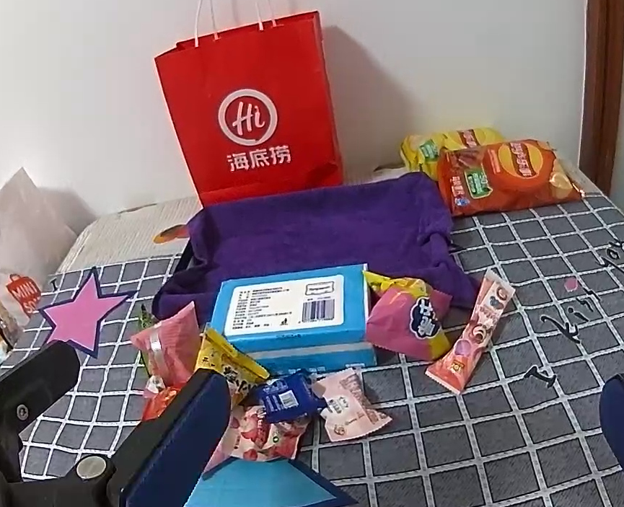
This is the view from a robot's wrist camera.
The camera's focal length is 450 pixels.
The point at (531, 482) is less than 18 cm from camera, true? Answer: no
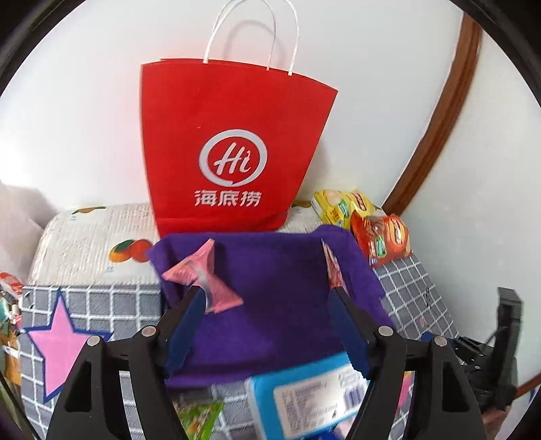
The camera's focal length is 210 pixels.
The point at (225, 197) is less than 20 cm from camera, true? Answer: no
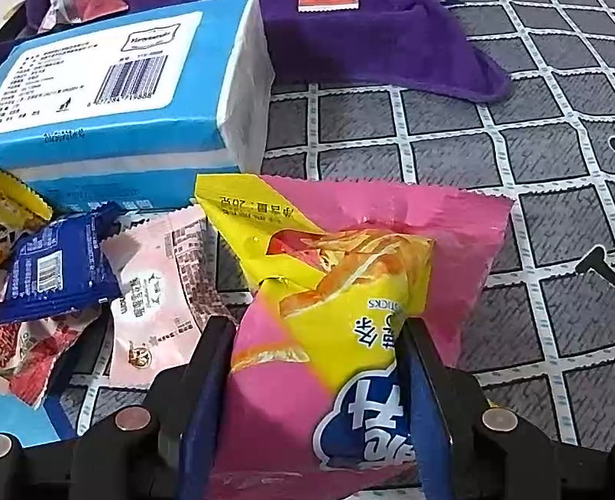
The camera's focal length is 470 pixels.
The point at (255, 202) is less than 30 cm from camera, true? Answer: yes
